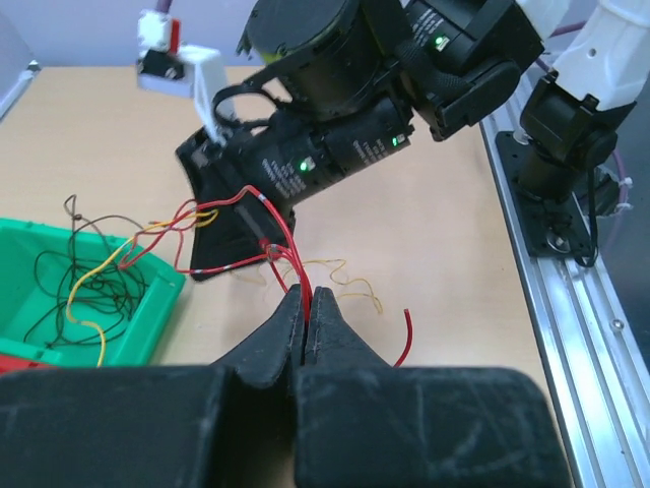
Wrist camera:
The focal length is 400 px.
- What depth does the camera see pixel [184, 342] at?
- Approx. 39.0 cm
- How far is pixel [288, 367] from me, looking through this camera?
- Approx. 7.4 cm
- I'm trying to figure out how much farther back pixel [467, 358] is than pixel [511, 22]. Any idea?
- Approx. 15.6 cm
